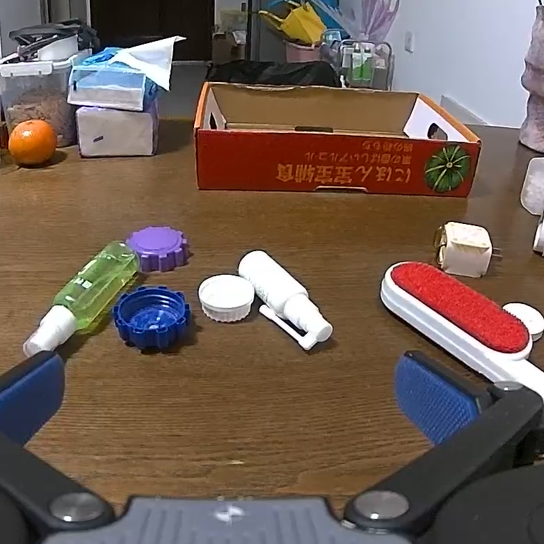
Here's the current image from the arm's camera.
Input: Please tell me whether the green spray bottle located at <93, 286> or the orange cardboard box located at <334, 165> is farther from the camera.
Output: the orange cardboard box
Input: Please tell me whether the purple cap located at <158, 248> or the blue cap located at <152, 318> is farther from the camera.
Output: the purple cap
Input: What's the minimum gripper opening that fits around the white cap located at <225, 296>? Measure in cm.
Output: 4.1 centimetres
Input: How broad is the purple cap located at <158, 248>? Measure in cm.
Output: 4.6 centimetres
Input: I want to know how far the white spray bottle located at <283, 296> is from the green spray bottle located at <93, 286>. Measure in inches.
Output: 5.5 inches
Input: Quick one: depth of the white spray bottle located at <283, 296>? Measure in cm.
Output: 37.5 centimetres
